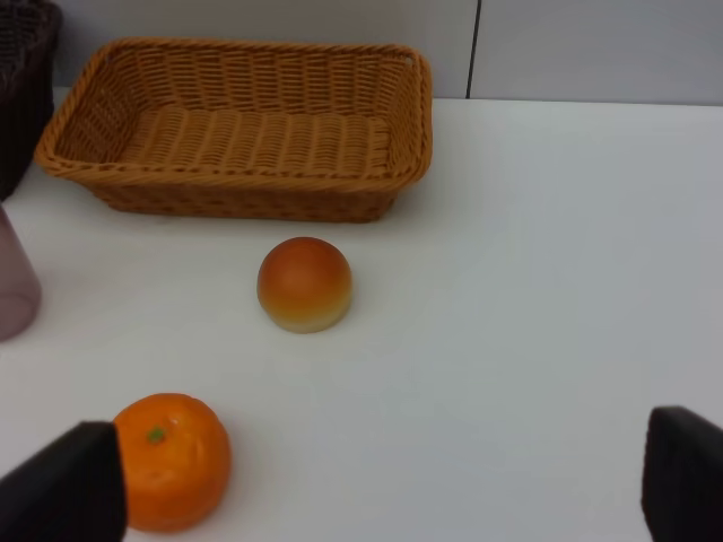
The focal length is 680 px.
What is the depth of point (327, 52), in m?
0.576
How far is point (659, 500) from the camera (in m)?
0.114
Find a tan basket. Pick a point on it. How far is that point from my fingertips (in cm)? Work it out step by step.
Where the fingertips would meet: at (385, 449), depth ≈ 12.0 cm
Tan basket: at (172, 127), depth ≈ 59.7 cm
Forward = object depth - fingertip depth = 59.7 - 12.0 = 47.7 cm
Right of the fingertips ≈ -16.8 cm
Down from the fingertips ≈ -16.0 cm
Straight-line distance = √(forward² + right² + down²) = √(47.7² + (-16.8)² + (-16.0)²) = 53.0 cm
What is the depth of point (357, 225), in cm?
52.8
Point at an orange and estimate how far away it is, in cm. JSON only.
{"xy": [174, 439], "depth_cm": 34.3}
